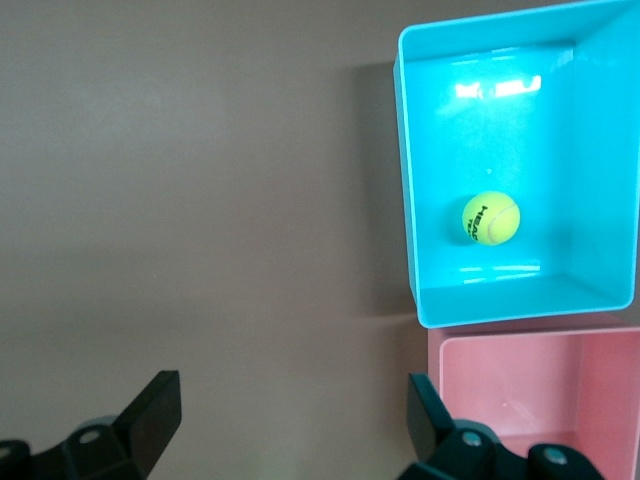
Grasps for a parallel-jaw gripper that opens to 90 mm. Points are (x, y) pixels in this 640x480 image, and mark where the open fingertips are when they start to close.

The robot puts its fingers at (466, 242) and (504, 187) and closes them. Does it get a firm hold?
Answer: Yes

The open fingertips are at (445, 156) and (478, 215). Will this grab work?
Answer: No

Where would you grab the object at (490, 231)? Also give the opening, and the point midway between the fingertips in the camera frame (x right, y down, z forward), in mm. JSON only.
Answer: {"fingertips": [[473, 249], [503, 184]], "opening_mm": 88, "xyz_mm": [206, -30, 480]}

